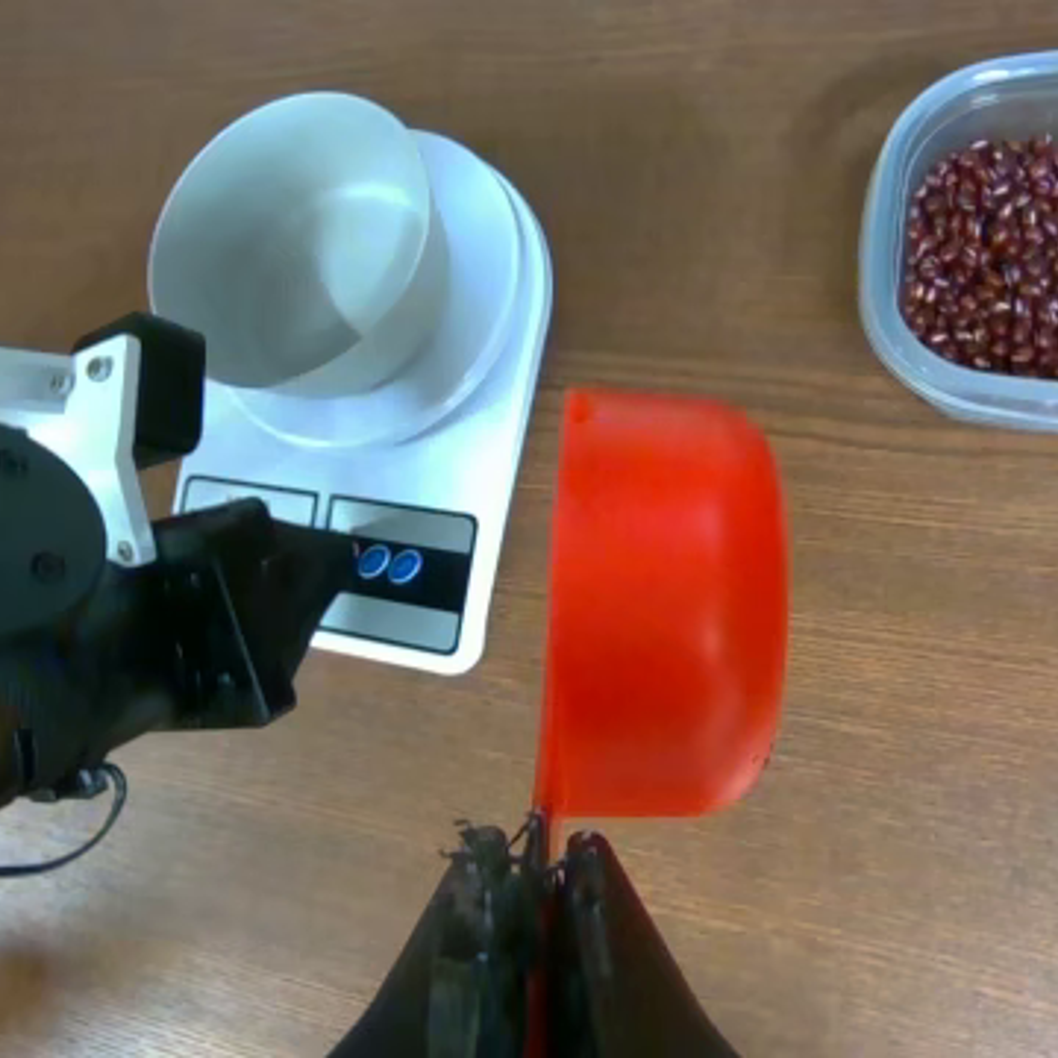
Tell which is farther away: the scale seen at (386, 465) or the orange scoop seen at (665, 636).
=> the scale
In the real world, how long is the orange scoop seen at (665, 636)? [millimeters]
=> about 45 mm
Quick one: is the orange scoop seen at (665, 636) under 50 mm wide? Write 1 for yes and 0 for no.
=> 1
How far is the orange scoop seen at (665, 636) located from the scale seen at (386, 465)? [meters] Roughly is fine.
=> about 0.31 m
